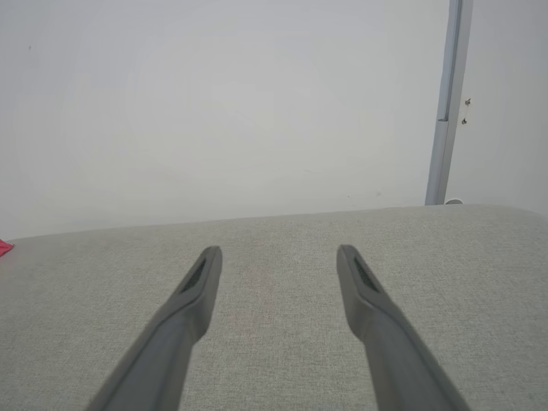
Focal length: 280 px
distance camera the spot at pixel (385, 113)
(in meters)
Approximately 0.543 meters.
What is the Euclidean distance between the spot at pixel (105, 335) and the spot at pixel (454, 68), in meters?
Approximately 0.688 meters.
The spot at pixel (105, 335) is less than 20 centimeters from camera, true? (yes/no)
No.
